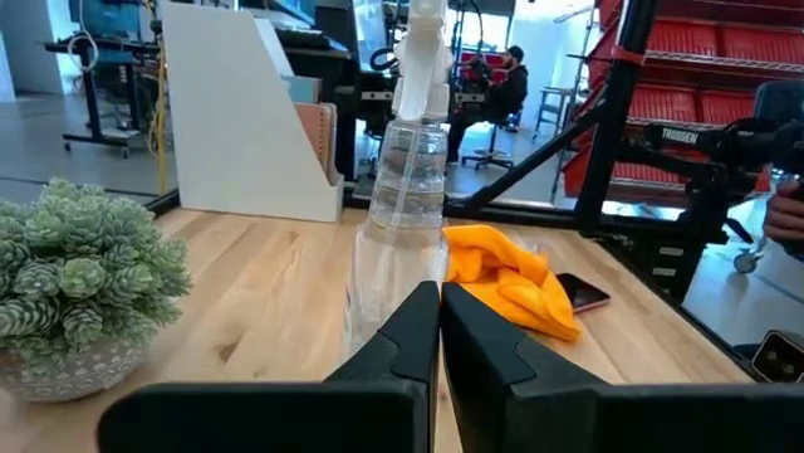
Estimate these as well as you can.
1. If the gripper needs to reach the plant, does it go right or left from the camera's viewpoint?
left
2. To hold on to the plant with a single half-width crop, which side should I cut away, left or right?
right
